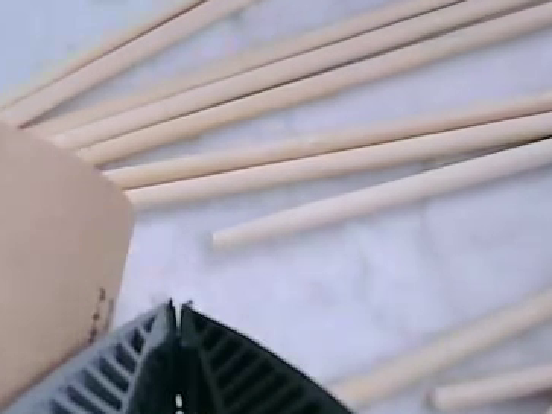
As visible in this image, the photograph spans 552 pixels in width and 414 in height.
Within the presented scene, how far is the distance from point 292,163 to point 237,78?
0.027m

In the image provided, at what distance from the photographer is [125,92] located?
0.600 ft

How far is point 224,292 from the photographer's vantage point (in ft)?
0.547

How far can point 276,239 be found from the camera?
172 mm

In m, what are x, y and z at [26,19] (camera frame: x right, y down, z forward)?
(-0.071, -0.054, 0.190)

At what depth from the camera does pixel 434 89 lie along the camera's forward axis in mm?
183

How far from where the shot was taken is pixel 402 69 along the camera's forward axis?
0.602 feet

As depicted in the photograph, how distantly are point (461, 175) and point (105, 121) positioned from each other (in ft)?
0.301

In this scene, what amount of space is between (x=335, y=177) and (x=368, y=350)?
0.140 ft

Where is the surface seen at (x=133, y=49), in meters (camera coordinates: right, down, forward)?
(-0.039, -0.043, 0.185)

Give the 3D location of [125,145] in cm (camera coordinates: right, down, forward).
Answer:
(-3.9, -1.6, 17.6)

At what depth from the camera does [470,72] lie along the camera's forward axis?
185 mm

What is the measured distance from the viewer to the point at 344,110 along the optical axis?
0.181 m

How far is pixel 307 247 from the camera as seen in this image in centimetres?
17.0

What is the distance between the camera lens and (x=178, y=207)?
0.572 feet

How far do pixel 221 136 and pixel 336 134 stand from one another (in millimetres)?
30

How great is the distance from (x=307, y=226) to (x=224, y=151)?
0.029 metres
